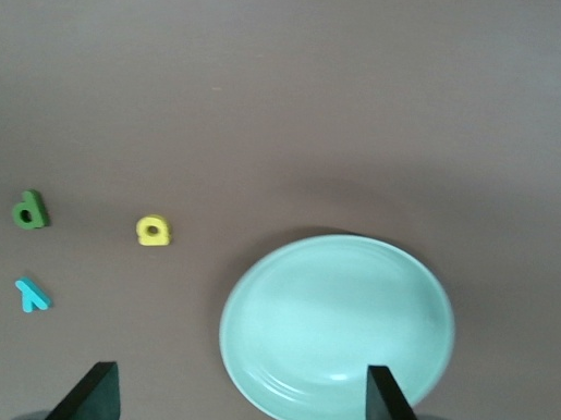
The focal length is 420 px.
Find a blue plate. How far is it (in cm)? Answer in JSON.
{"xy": [332, 306], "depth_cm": 37.3}
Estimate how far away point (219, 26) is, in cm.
30.8
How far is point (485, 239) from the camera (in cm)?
35.6
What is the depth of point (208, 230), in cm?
35.9
